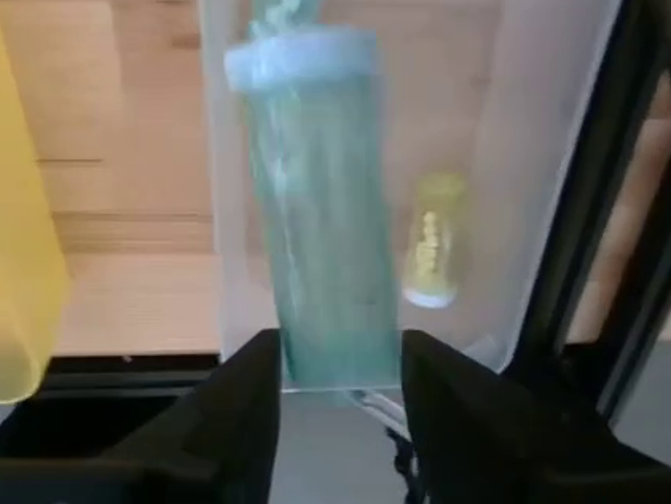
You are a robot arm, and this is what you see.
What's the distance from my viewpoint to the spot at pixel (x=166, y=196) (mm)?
About 247 mm.
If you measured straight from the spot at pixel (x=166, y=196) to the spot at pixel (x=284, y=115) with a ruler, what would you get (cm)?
Straight line: 18.3 cm.
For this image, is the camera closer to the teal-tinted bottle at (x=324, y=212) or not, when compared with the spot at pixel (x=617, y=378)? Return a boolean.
true
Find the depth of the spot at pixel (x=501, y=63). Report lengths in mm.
Around 233 mm.
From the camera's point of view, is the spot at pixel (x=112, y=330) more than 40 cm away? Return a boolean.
false
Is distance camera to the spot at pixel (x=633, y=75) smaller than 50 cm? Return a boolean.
true
